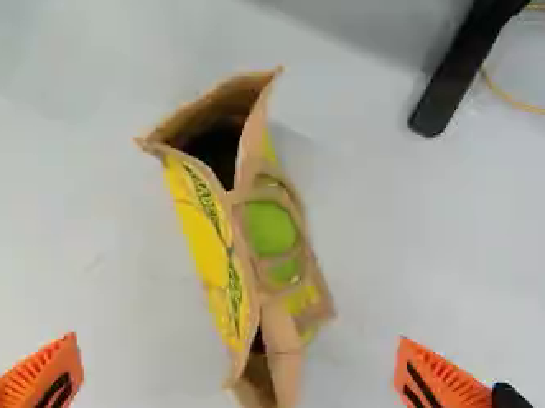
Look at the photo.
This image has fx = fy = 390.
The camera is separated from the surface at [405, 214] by 82 cm.
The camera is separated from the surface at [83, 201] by 83 cm.
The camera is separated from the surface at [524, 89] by 86 cm.
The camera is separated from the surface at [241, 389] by 50 cm.
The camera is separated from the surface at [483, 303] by 80 cm.
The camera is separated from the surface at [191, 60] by 86 cm.
